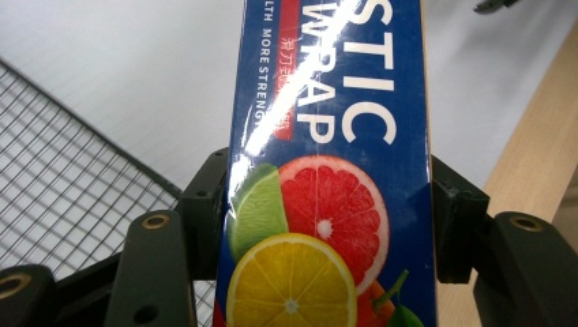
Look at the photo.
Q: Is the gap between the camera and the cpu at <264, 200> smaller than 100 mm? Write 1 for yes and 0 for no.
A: Can't see any cpu
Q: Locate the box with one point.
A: <327, 164>
